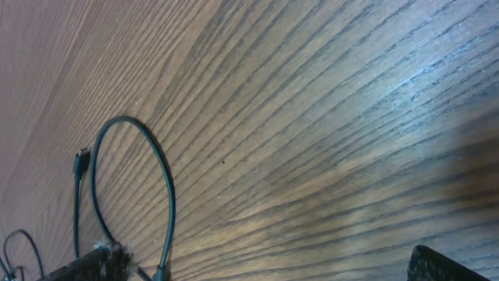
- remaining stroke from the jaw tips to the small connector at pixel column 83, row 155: 180 millimetres
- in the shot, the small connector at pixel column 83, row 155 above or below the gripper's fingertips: above
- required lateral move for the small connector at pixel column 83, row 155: left
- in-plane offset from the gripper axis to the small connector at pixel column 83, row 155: 190 millimetres left, 44 millimetres down
